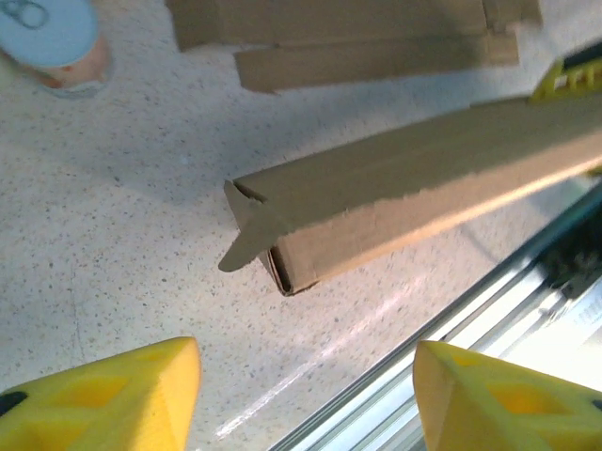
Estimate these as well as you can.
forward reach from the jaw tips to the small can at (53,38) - 249mm
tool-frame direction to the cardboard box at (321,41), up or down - up
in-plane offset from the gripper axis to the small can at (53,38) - 201mm left, 74mm up
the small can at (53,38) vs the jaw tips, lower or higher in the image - higher
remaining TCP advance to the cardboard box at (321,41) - 383mm
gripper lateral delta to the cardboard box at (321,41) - 14mm right
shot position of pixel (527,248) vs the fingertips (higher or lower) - higher
